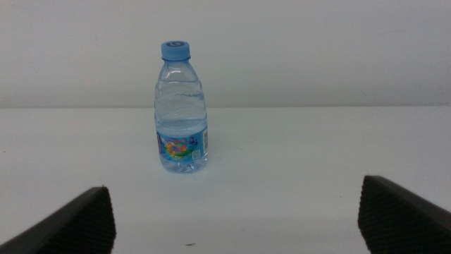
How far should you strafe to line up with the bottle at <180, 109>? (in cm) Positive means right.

-5.7

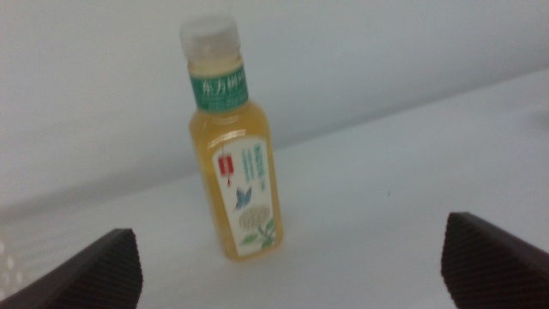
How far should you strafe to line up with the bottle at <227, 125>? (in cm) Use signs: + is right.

-3.9

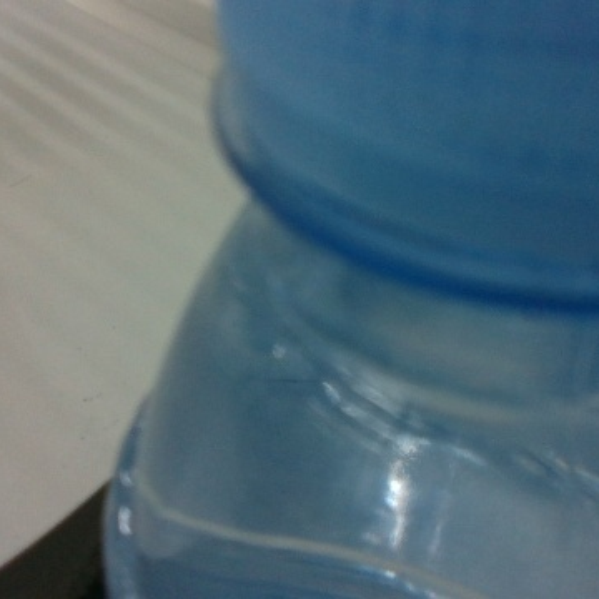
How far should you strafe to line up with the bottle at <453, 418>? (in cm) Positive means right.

+2.4

